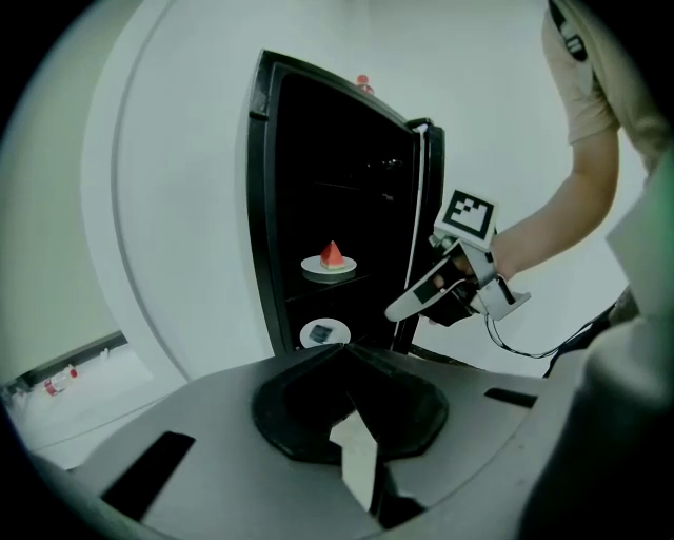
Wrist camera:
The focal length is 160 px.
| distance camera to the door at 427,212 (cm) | 34.3 |
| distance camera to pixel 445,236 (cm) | 15.0 |
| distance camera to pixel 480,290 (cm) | 13.8 |
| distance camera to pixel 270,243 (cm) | 17.9 |
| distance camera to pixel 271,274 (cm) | 19.1 |
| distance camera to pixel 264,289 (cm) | 20.0 |
